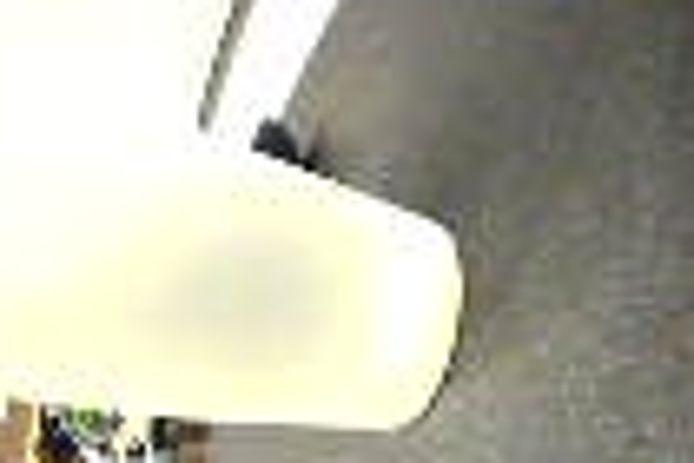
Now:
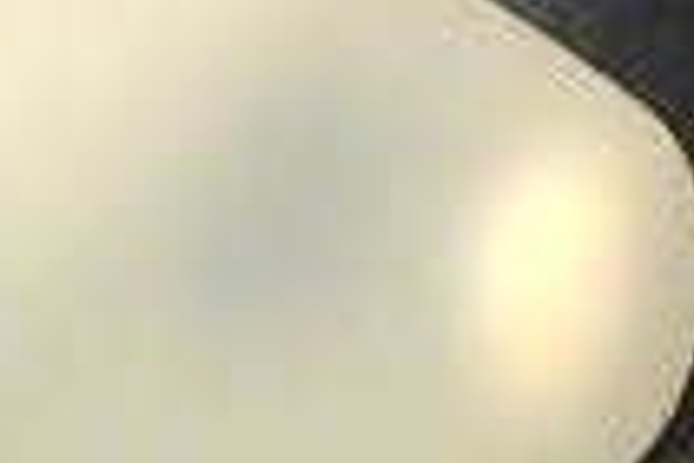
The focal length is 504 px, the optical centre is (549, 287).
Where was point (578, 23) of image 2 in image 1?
[424, 173]
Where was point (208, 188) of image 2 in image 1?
[259, 254]
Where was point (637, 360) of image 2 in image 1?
[411, 324]
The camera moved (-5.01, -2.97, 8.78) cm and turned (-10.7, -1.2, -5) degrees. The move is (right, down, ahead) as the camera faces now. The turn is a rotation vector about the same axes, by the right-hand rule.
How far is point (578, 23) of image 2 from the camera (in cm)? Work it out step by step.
Match in image 1: (424, 173)
Lens distortion: too large to triangulate
Depth ≈ 11.0 cm
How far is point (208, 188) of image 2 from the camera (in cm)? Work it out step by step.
Match in image 1: (259, 254)
Lens distortion: too large to triangulate
Depth ≈ 2.0 cm
